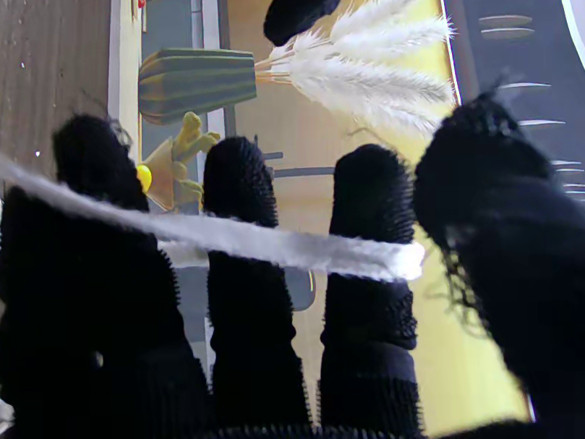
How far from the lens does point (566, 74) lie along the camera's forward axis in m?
0.705

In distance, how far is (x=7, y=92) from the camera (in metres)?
0.303

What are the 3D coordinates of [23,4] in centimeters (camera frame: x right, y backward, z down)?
(-25.7, -33.9, -20.7)

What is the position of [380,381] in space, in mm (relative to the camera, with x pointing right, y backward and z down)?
(20, -100, 39)

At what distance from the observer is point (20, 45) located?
0.331 m

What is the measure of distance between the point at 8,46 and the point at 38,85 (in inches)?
2.15

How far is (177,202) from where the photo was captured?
532 millimetres

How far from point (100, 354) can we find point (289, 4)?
0.546 feet

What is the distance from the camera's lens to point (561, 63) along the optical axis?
2.315 feet

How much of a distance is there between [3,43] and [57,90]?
0.320ft

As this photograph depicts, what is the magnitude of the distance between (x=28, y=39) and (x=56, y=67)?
0.057 meters

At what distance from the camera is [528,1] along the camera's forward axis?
0.715 meters

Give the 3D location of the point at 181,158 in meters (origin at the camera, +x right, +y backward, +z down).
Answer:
(-0.156, -0.536, -0.086)

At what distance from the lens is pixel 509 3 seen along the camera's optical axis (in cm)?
71.4

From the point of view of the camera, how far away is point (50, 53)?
1.282 feet

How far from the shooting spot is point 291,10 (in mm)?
177
